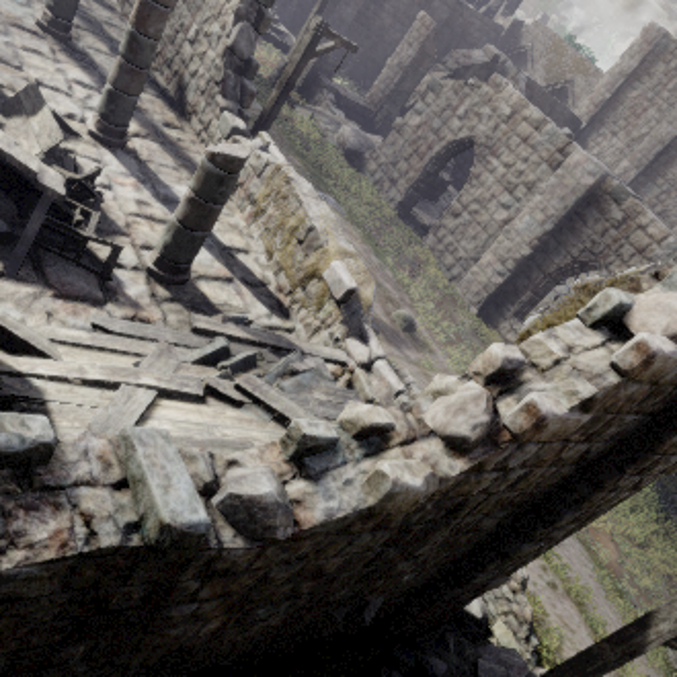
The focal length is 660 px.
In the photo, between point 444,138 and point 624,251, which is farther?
point 444,138

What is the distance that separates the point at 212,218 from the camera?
31.4 ft

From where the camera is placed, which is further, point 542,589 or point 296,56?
point 296,56

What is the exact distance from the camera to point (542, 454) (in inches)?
237

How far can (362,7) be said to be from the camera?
148 ft

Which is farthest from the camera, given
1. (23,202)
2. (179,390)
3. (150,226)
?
(150,226)

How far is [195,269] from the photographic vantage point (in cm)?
1080

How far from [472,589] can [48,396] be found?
19.3 ft

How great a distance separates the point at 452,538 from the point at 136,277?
585cm

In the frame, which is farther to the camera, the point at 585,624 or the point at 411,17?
the point at 411,17

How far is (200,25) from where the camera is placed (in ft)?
49.0

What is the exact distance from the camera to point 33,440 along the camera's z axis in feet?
11.8

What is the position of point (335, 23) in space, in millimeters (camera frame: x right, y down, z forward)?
(-248, -19889, 45312)

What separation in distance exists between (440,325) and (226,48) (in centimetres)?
1000

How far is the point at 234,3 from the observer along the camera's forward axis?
14.0 m

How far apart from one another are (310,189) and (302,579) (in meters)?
8.45

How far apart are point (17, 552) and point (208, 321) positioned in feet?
19.6

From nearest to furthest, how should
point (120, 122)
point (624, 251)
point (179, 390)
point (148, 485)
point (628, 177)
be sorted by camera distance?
point (148, 485)
point (179, 390)
point (120, 122)
point (624, 251)
point (628, 177)

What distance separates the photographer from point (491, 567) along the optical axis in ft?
26.0

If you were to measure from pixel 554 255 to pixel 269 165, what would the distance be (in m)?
12.1

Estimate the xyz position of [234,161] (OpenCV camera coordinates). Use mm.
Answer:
(-1380, -2280, 9047)

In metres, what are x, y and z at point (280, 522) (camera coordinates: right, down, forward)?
(-0.42, 1.33, 4.56)

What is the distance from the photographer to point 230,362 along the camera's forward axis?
332 inches
